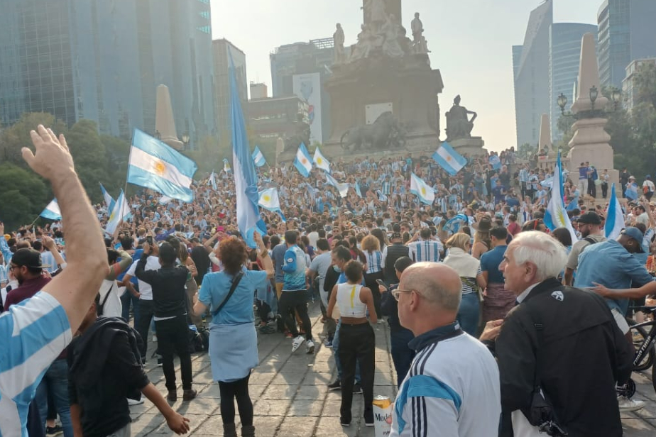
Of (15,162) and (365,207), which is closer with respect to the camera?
(365,207)

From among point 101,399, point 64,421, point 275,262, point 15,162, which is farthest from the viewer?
point 15,162

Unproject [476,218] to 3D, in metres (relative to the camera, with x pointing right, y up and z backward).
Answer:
(3.68, 0.00, -15.55)

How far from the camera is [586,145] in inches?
1087

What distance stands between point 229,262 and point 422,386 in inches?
137

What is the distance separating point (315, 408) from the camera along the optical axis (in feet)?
21.6

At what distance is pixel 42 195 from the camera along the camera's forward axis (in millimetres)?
36808

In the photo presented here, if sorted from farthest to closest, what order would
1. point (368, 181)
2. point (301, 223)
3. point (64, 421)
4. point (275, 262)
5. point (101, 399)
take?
point (368, 181)
point (301, 223)
point (275, 262)
point (64, 421)
point (101, 399)

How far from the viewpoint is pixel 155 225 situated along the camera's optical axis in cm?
1885

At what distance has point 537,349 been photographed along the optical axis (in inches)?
116

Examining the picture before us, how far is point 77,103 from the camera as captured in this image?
7598cm

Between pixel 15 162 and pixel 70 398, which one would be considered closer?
pixel 70 398

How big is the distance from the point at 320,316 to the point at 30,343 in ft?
34.8

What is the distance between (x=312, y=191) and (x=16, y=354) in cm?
2594

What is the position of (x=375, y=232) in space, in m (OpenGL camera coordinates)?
(0.80, -0.23, -10.38)

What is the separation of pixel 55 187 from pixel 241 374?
12.4ft

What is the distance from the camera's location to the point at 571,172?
2719 centimetres

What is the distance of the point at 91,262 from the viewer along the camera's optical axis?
5.61ft

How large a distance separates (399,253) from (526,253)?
5457 mm

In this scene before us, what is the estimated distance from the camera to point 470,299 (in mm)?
6831

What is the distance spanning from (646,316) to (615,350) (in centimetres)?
568

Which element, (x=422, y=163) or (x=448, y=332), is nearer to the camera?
(x=448, y=332)

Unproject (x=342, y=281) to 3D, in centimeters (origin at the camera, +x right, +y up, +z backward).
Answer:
(16, -70, -678)
